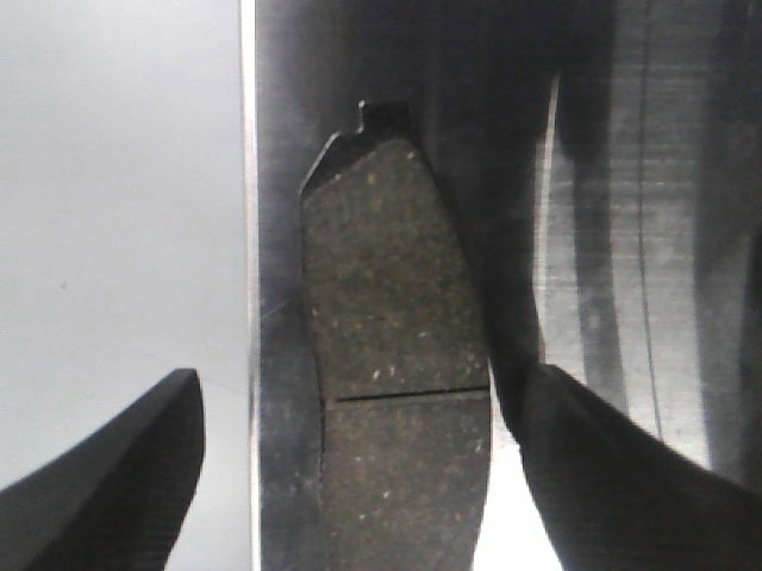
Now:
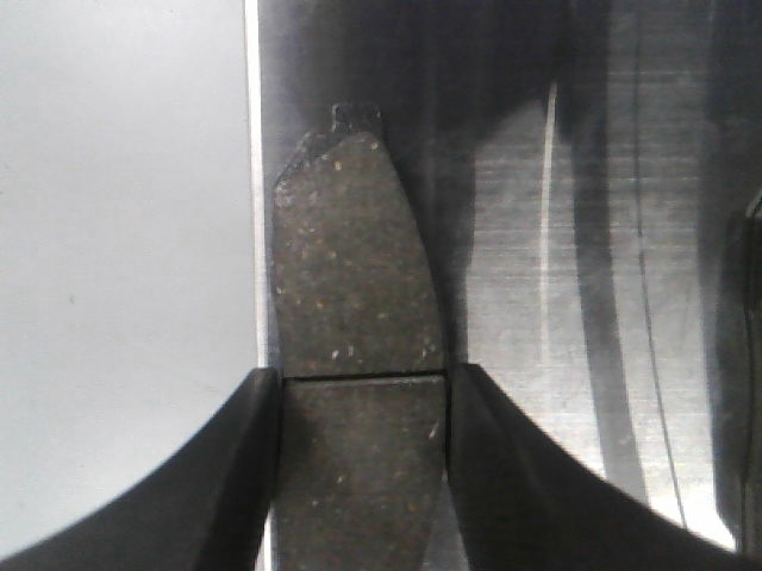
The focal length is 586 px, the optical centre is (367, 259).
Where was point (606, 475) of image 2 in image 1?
hidden
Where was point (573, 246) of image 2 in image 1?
[571, 255]
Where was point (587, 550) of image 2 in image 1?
on the gripper
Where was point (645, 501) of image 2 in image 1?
hidden
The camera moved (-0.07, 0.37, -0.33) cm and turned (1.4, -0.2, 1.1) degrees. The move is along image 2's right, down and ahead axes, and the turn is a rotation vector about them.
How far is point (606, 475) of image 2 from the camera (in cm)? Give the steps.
In image 1: hidden, so can't triangulate
Estimated depth ~ 13.6 cm
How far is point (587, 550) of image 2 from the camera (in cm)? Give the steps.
In image 1: it moves with the camera, so can't triangulate
Estimated depth ~ 6.1 cm
